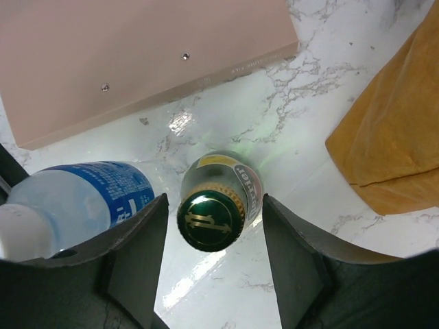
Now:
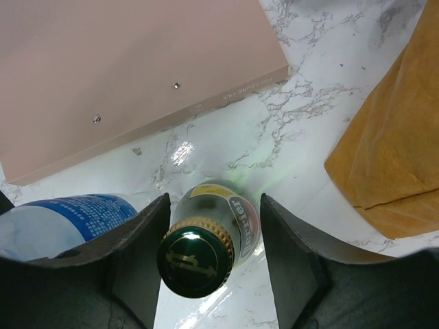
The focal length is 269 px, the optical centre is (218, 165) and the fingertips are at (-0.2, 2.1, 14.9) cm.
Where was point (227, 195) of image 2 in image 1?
[232, 163]
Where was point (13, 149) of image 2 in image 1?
[22, 113]
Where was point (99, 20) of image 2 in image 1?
out of view
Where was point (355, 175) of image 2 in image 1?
[354, 154]
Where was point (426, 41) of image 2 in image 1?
[437, 27]
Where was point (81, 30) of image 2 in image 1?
out of view
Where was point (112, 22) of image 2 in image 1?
out of view
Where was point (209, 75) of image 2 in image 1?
[218, 48]
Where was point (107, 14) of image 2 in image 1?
out of view
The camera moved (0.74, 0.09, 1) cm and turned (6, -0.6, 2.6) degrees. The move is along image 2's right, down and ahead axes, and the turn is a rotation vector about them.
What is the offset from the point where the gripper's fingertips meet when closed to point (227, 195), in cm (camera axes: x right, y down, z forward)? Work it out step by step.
In image 1: (232, 163)
Lens distortion: small
With the camera's turn undone = (232, 163) rotated by (-6, 0.6, -2.6) degrees = (235, 191)
Disparity in x = 235 - 227 = 8 px, too small to triangulate
Estimated depth ~ 15.9 cm
Right of the camera = (x - centre x) * depth / focal length = (227 - 218) * 15.9 / 269 = 0.5 cm
Down from the camera = (y - centre y) * depth / focal length = (195 - 165) * 15.9 / 269 = 1.8 cm
From the fingertips = (right, down, depth) - fingertips = (0.5, 1.8, 15.9) - (-0.2, 2.1, 14.9) = (0.7, -0.3, 1.0) cm
Is that point where the fingertips would close? maybe
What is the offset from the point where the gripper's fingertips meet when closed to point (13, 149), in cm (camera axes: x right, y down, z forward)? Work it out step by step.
In image 1: (22, 113)
Lens distortion: small
With the camera's turn undone = (22, 113) rotated by (-6, 0.6, -2.6) degrees = (27, 151)
Disparity in x = 27 - 13 = 14 px
Pixels from centre = 27 - 218 = -191 px
Depth = (focal length * move right - pixels from centre * move ahead) / disparity = (269 * 0.74 - (-191) * 1) / 14 = (199.06 - (-191)) / 14 = 390.06 / 14 = 27.9 cm
Right of the camera ~ -21.6 cm
Down from the camera ~ -1.7 cm
From the fingertips = (right, down, depth) - fingertips = (-21.6, -1.7, 27.9) - (-0.2, 2.1, 14.9) = (-21.4, -3.8, 13.0) cm
Is that point where the fingertips would close? no
